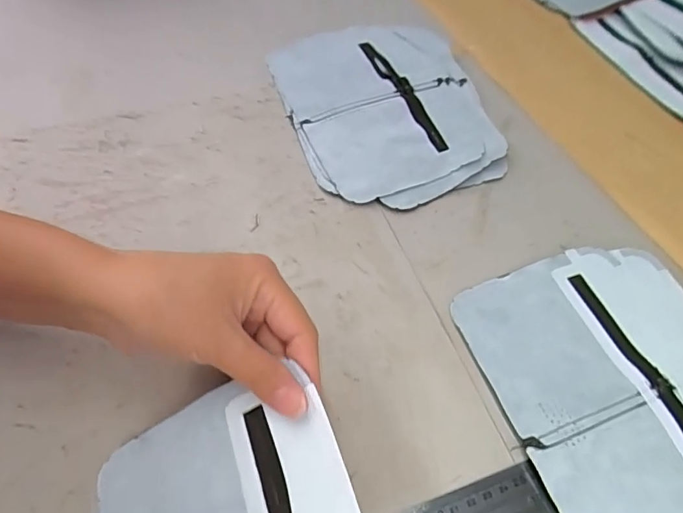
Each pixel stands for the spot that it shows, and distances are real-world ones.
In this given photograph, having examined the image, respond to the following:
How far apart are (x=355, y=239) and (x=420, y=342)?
0.292 feet

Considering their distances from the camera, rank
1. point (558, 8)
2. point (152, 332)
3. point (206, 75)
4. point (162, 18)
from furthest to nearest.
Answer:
point (206, 75)
point (162, 18)
point (558, 8)
point (152, 332)

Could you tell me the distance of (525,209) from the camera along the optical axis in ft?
1.233

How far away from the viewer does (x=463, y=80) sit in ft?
1.439

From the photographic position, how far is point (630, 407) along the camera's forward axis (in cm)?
28.3

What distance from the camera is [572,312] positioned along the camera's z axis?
1.061 ft

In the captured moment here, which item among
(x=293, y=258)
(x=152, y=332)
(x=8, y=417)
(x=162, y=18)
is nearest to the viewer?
(x=152, y=332)

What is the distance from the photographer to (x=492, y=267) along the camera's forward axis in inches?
13.52

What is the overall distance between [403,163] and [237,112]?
157mm

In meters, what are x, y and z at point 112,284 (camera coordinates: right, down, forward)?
(-0.107, 0.013, 0.228)

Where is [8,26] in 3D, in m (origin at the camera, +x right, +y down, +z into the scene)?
(-0.455, -0.314, 0.665)

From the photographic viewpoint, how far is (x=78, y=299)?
232 millimetres

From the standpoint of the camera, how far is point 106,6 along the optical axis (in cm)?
59.2

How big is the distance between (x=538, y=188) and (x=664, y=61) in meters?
0.228

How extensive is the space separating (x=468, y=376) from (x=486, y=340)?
0.028 metres

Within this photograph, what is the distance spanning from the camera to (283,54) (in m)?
0.458

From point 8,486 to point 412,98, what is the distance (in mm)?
385

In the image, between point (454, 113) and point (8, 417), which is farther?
point (454, 113)

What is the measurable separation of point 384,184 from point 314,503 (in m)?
0.230

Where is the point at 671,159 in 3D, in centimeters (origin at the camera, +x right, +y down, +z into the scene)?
(28.1, -8.3, 41.5)

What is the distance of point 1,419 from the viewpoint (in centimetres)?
27.1

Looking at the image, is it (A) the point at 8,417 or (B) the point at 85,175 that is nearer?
(A) the point at 8,417

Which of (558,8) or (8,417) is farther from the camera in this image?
(558,8)
